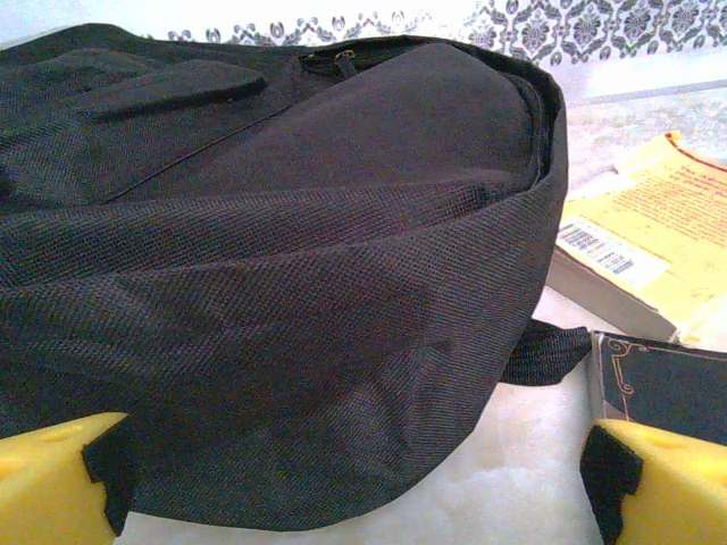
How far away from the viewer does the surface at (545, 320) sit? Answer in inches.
9.1
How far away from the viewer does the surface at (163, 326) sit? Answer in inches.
4.0
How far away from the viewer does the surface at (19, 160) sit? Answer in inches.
6.8
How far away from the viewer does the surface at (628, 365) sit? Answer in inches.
7.6
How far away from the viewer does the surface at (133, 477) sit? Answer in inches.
3.7
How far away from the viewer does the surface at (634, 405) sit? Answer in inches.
6.9
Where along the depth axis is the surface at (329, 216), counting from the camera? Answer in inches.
4.7
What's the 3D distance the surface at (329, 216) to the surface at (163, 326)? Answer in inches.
1.9
